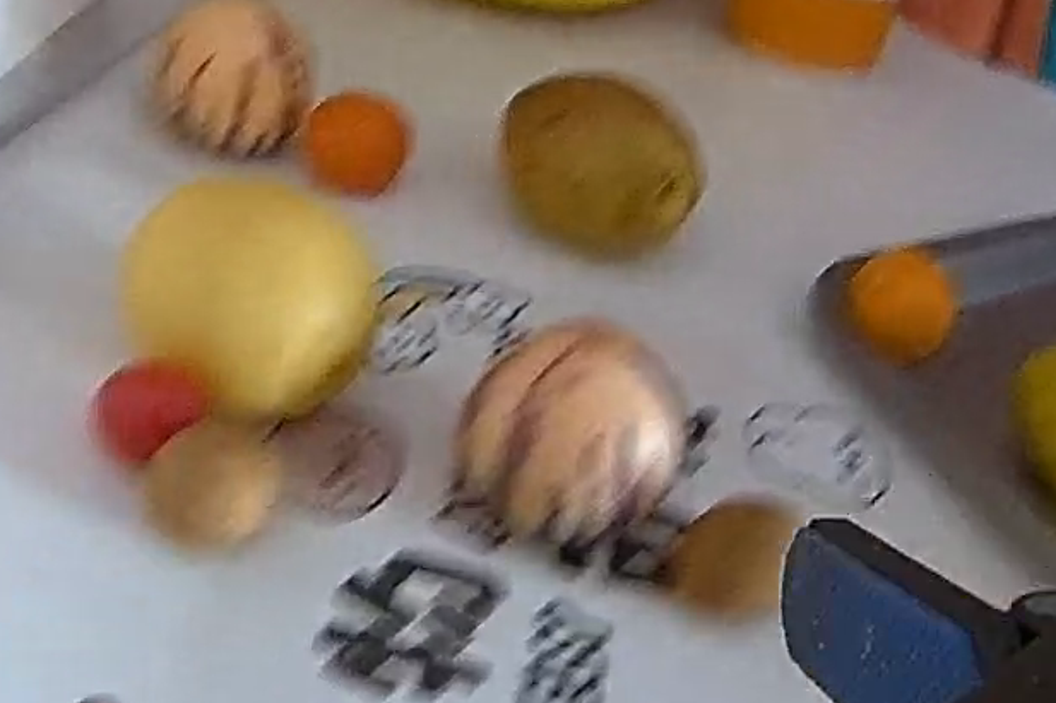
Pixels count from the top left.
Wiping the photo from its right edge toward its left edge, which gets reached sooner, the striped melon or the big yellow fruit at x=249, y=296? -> The striped melon.
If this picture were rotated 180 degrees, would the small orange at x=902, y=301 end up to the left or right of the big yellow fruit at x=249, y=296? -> Left.
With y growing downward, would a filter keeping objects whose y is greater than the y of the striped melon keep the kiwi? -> No.
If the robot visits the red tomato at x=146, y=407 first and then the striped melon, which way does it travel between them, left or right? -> Right.
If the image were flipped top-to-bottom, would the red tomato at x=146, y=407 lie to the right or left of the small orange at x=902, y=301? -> Left.
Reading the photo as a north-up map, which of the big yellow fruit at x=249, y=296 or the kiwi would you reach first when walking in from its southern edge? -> The big yellow fruit.
